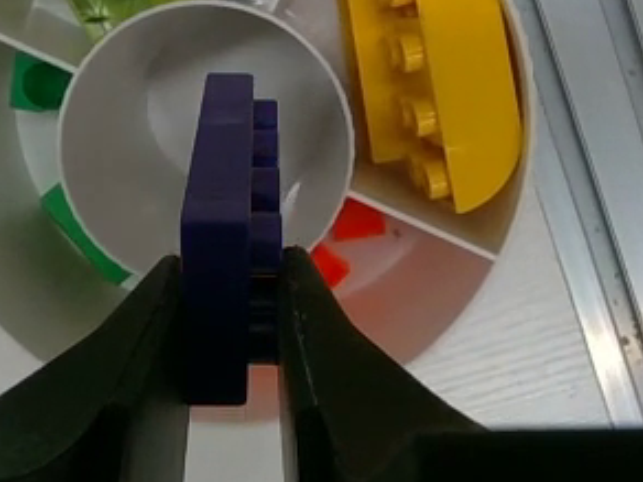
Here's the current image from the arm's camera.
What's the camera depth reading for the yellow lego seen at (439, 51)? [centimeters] 20.1
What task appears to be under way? Sorting toy bricks by colour
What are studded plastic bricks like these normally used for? Building toy models
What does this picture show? A gripper holds a dark blue toy brick above a round, divided white container with yellow, green and red pieces in its compartments.
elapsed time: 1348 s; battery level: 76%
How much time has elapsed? 1348 s
